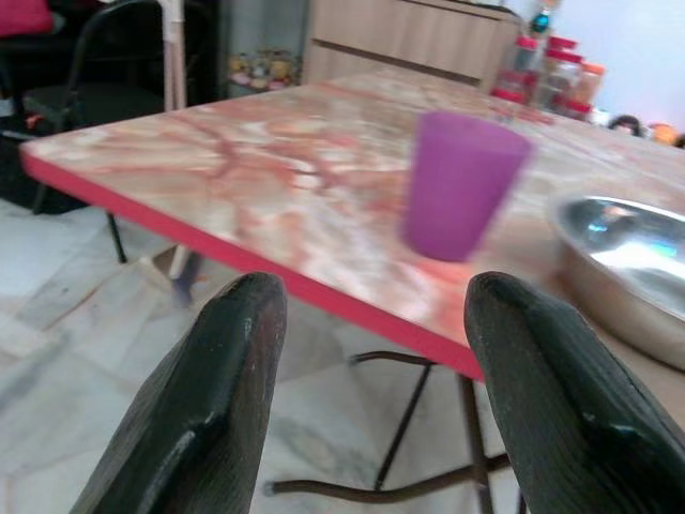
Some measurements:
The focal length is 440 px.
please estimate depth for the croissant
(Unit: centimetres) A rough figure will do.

No croissant in view, so I can't say.

At which pixel can you see the cup, and how far away, in centimetres?

<462, 185>, 26 centimetres

